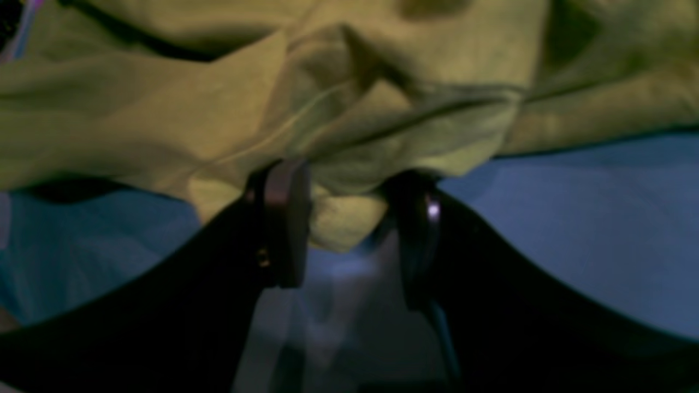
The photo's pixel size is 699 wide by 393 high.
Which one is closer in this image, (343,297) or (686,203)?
(686,203)

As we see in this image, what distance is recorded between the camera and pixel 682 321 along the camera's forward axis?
0.250 ft

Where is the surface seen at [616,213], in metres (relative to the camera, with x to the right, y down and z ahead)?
(0.077, 0.005, 0.085)

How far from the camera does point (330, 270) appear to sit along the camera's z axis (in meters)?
0.120

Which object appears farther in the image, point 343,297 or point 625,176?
point 343,297

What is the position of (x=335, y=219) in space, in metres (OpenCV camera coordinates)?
(-0.005, 0.008, 0.101)

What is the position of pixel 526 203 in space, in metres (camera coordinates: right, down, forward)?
(0.056, 0.002, 0.095)

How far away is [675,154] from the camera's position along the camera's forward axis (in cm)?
8.1

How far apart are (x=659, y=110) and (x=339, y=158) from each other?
0.299 feet

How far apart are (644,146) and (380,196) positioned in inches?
3.04

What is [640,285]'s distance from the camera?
0.265ft

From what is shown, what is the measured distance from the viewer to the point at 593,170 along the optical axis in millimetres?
89

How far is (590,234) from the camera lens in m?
0.087

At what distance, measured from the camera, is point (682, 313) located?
7.6 cm

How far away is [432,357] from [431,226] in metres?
0.052

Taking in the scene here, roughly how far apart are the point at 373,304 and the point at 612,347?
0.078 meters

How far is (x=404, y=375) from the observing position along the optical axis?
10.6 cm

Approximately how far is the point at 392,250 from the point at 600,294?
6.1 cm

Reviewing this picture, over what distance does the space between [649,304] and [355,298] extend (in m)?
0.087

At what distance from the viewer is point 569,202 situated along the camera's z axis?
0.090 metres

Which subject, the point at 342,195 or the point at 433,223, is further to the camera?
the point at 342,195
